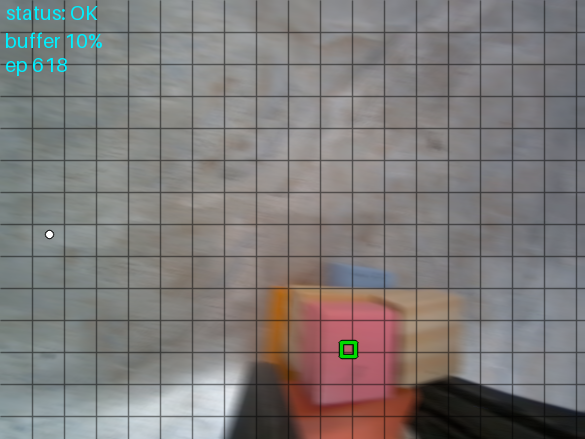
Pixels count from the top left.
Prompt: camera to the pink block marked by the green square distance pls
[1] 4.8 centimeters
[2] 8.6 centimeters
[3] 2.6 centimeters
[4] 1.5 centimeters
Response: [2] 8.6 centimeters

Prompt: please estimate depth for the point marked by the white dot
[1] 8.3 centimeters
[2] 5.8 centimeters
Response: [1] 8.3 centimeters

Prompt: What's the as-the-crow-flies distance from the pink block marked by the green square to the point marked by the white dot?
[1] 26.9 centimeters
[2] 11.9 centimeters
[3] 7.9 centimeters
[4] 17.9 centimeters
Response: [2] 11.9 centimeters

